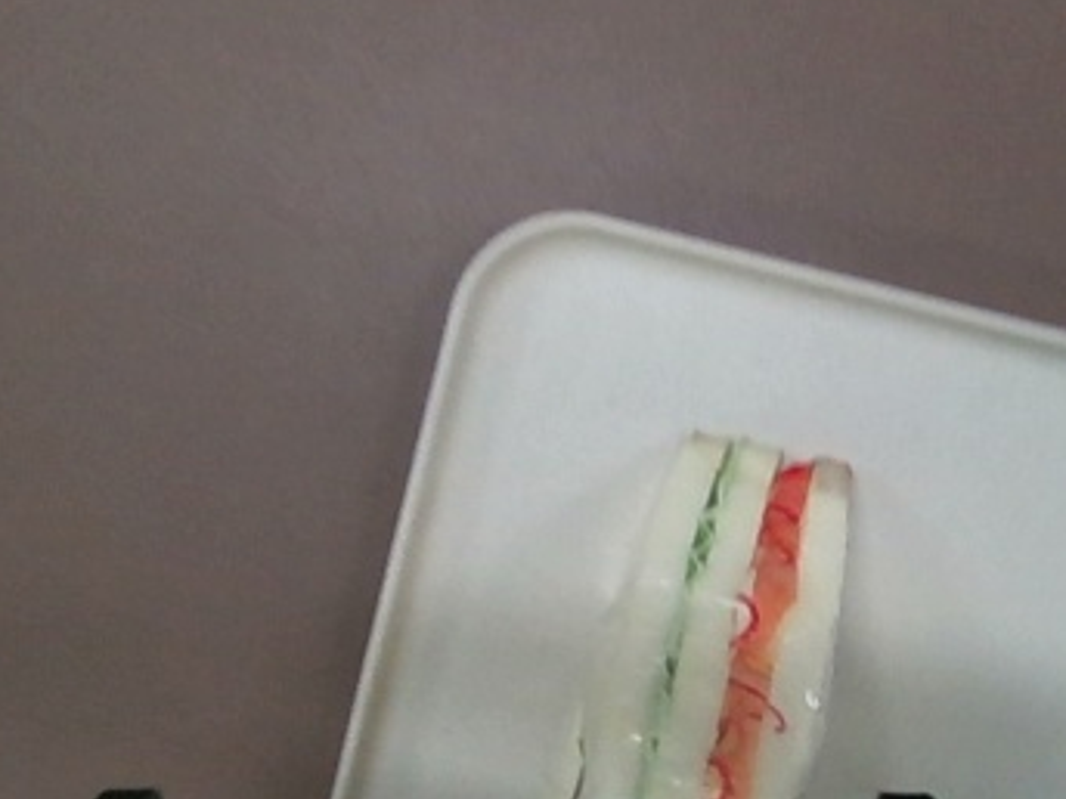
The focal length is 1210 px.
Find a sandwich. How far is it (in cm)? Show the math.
Position in the image: (704, 735)
Opposite edges: (575, 708), (808, 759)
Apparent size = √((808 − 575)² + (759 − 708)²) = 239 px
Physical size ≈ 5.5 cm
Depth = focal length × physical size / apparent size = 1210 × 5.5 / 239 = 27.8 cm
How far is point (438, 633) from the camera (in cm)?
34.2
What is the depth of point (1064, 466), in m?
0.334
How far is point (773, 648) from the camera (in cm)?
28.1
